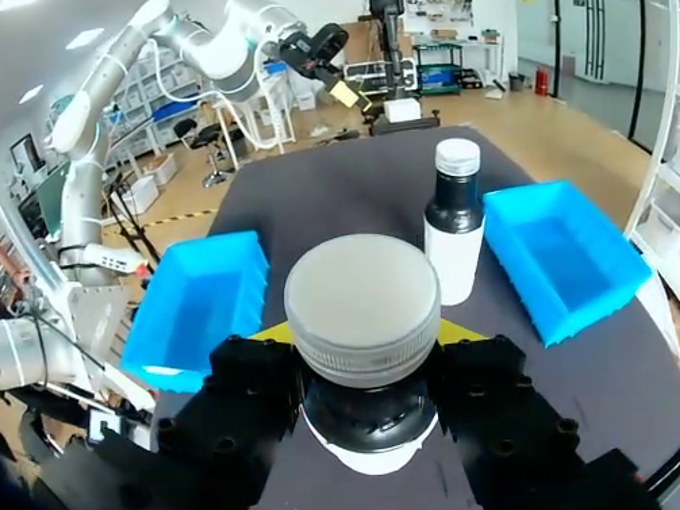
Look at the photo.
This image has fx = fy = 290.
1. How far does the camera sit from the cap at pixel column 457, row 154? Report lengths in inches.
around 9 in
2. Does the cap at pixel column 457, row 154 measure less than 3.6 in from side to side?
yep
